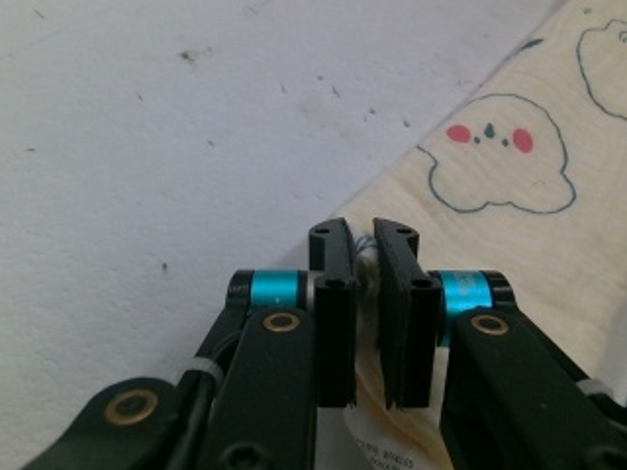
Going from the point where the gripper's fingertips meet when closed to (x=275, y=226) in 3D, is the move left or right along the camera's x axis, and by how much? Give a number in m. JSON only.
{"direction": "left", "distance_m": 0.023}

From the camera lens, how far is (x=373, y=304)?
9.9cm

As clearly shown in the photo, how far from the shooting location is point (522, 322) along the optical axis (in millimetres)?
75

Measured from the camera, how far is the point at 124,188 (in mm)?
134

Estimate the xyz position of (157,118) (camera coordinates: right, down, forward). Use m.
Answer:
(-0.055, -0.041, 0.150)

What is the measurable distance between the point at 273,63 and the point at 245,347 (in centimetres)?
14.0

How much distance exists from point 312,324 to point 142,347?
0.06 meters

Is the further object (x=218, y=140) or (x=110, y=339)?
(x=218, y=140)

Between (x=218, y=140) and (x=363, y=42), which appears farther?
(x=363, y=42)

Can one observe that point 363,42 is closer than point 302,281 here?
No

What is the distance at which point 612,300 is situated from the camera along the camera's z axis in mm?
132

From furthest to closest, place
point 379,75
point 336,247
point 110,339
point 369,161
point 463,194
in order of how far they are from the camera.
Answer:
point 379,75 → point 369,161 → point 463,194 → point 110,339 → point 336,247

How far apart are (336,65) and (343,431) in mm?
143

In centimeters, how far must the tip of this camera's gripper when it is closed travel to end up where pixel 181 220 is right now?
5.6

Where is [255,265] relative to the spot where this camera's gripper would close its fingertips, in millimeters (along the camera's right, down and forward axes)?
(-28, 2, 16)

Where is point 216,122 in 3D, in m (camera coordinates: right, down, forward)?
(-0.035, -0.040, 0.153)

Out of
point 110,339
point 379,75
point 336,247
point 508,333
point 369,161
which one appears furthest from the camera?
point 379,75

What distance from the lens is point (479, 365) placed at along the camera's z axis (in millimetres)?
61

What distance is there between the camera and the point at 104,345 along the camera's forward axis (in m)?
0.11

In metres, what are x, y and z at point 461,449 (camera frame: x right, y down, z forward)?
(0.024, 0.036, 0.070)

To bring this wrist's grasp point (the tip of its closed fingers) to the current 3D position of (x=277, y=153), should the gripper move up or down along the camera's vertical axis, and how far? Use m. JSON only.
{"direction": "up", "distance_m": 0.036}

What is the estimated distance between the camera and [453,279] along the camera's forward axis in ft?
0.27

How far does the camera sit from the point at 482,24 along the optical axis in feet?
0.69

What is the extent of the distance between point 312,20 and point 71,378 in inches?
6.61

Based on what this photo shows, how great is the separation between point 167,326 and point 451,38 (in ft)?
0.59

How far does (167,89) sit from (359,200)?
0.08 metres

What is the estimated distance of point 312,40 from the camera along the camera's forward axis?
0.18 meters
